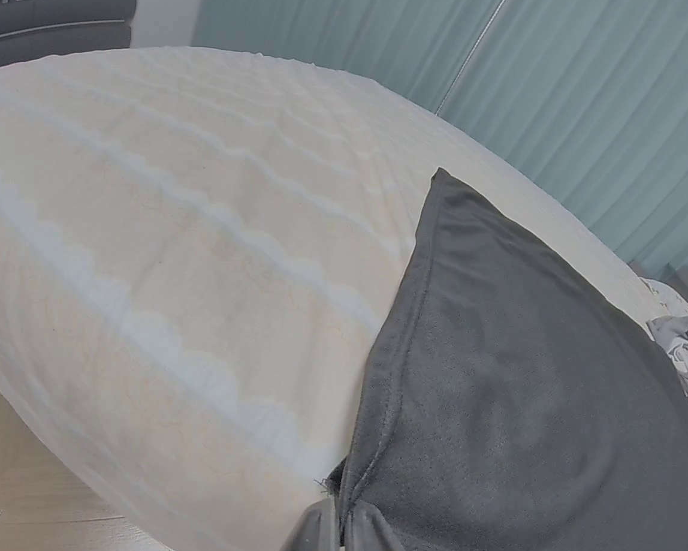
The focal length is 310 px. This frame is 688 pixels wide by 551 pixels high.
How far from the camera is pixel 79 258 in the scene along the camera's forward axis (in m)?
0.116

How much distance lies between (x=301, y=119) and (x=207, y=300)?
313mm

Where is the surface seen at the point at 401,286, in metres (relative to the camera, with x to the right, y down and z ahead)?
(0.035, 0.006, 0.189)

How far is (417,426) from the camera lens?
11.5cm

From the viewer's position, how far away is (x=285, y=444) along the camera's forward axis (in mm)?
98

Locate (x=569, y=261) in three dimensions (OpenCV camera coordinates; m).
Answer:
(0.382, -0.040, 0.469)

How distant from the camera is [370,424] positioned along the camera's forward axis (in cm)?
10.6

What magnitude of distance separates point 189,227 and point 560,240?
646 mm

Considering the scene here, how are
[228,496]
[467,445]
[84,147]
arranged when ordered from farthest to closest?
1. [84,147]
2. [467,445]
3. [228,496]

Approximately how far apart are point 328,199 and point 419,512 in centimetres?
20.5

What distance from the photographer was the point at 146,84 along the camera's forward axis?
0.303 meters

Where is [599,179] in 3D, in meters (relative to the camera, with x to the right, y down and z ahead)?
(1.256, -0.543, 1.307)

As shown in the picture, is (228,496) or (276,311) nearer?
(228,496)

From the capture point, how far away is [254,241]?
0.165 metres

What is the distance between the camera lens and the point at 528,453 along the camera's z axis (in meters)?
0.128

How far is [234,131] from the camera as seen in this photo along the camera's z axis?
0.883ft

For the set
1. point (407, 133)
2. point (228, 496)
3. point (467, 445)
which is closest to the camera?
point (228, 496)

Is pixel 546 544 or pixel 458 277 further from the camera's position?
pixel 458 277

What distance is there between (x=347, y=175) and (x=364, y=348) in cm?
18.9

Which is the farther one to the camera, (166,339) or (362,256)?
(362,256)

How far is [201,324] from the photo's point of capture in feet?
0.383

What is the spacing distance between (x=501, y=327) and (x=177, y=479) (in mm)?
207

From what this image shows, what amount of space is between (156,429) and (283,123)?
0.327 meters
